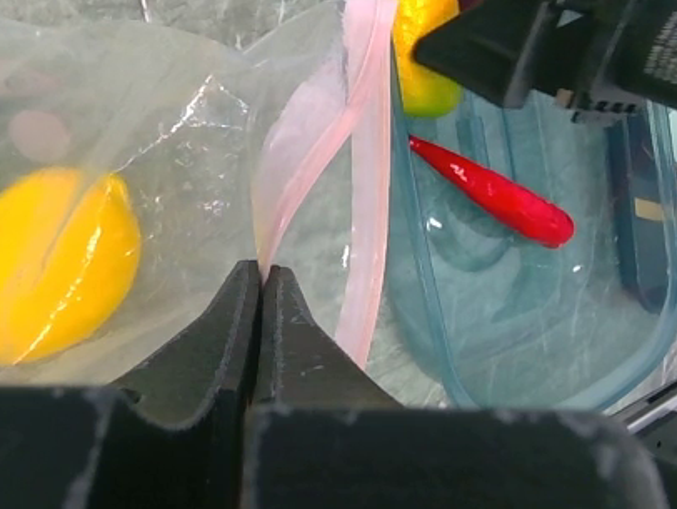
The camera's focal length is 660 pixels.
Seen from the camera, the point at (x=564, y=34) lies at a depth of 0.314 metres.
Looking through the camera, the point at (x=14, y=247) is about 0.245 metres away.
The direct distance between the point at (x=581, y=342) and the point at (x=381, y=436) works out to 0.574 metres.
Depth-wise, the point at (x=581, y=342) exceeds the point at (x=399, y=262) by 0.167 metres.
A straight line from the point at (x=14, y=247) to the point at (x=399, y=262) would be 0.224 metres long.
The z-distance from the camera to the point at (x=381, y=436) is 0.033 metres.
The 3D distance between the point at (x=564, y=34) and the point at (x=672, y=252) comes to 0.258 metres.
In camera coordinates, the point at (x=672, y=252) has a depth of 0.504 metres.
